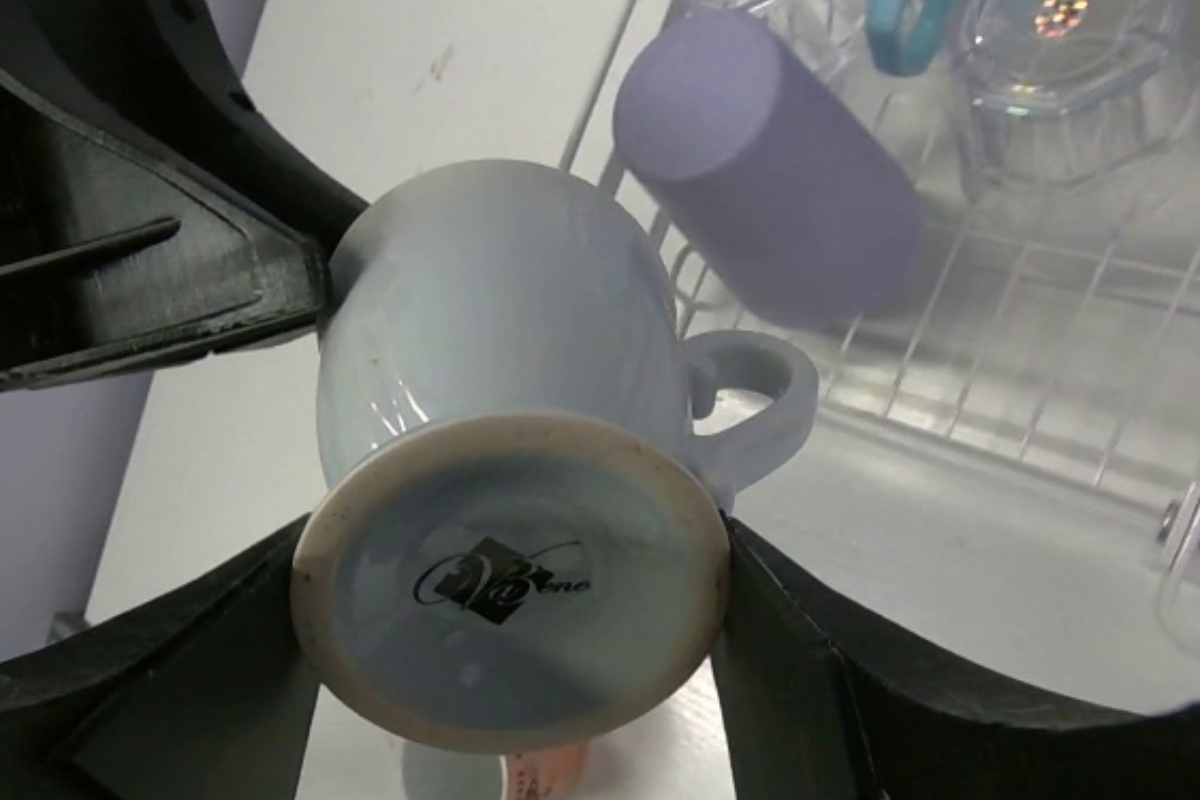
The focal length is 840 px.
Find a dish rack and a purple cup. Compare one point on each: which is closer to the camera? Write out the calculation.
Dish rack: pixel (1040, 348), depth ≈ 35.6 cm
Purple cup: pixel (756, 163), depth ≈ 26.0 cm
Depths: 26.0 < 35.6
Closer to the camera: purple cup
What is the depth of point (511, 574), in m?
0.13
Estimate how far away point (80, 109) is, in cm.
17.0
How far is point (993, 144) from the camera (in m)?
0.28
